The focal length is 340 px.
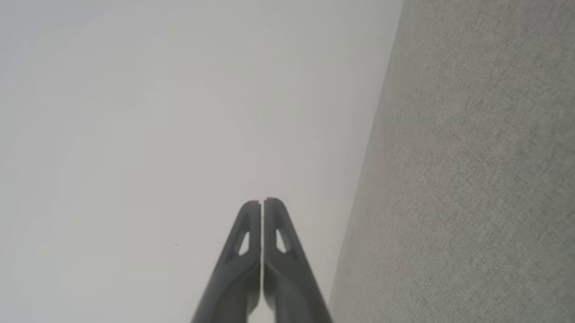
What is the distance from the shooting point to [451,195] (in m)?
0.245

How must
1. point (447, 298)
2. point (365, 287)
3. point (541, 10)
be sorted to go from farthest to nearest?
point (365, 287), point (447, 298), point (541, 10)

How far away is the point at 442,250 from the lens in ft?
0.834

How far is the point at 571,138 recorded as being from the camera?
0.512 feet

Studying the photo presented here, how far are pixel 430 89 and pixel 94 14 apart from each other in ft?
1.489

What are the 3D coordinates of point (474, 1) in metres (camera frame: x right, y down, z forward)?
(0.121, -0.105, 0.228)

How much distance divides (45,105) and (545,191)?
0.608 metres

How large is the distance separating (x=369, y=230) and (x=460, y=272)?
201 mm

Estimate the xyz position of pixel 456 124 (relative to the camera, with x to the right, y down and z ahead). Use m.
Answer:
(0.114, -0.025, 0.241)

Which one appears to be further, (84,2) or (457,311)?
(84,2)

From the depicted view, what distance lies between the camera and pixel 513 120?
0.622ft

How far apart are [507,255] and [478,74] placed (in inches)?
4.26

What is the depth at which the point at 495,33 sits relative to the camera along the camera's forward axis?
20.5 centimetres

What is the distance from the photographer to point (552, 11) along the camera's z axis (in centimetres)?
16.6

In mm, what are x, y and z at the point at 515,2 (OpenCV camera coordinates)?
(124, -87, 191)

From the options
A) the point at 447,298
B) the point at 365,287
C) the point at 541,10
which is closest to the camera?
the point at 541,10

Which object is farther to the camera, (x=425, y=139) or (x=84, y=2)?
(x=84, y=2)

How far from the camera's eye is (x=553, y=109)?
0.165m

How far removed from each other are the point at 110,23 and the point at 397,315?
1.685 feet

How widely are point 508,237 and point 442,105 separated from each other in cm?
10.7

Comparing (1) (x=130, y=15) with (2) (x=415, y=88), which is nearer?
(2) (x=415, y=88)

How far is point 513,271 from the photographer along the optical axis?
188 millimetres

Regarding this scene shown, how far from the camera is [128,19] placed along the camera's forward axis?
0.464m
